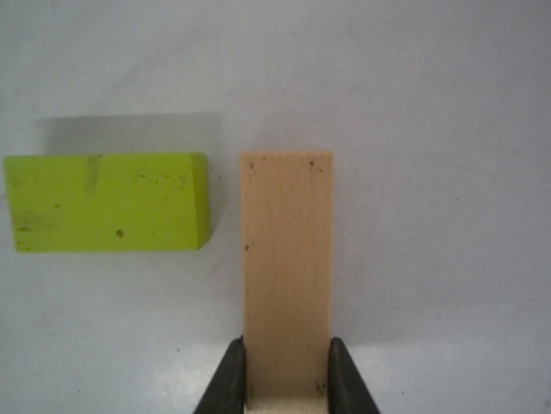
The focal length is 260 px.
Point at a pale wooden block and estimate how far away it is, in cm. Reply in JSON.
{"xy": [285, 179], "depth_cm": 7.9}
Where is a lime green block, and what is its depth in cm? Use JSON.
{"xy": [129, 202], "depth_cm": 7.8}
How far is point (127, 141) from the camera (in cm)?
8.9
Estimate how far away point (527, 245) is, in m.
0.093
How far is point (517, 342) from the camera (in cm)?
9.8
